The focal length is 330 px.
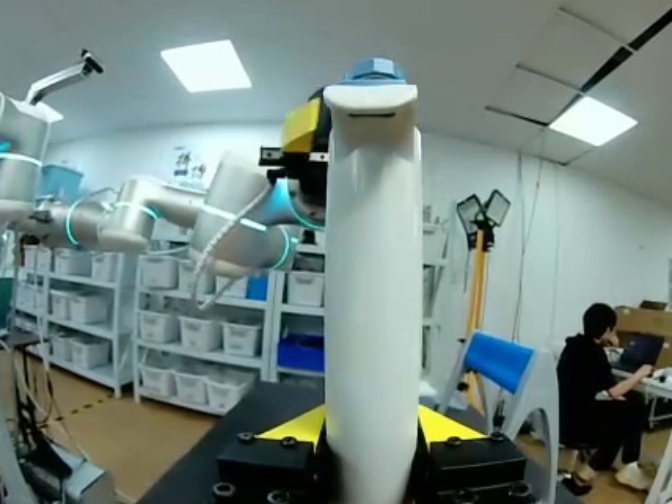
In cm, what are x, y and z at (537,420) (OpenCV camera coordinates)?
(166.9, 138.3, 212.8)

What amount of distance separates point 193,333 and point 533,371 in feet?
7.704

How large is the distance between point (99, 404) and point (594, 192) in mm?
5079

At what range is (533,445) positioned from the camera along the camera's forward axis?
6.283ft

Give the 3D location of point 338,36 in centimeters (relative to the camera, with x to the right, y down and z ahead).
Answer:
(-2.7, -139.7, 182.2)

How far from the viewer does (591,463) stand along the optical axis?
135.7cm

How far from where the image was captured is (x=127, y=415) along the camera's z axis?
1.909 meters

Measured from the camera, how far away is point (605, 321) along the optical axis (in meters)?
1.428

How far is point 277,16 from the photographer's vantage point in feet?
5.424

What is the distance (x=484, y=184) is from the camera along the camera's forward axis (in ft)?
9.167

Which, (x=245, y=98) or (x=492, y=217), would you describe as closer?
(x=492, y=217)

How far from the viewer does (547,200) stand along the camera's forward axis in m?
2.753

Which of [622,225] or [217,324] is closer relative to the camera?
[217,324]

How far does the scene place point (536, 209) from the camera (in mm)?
2746

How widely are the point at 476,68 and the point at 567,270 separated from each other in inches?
82.16

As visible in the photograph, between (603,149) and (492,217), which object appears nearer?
(492,217)

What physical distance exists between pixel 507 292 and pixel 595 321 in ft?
3.848
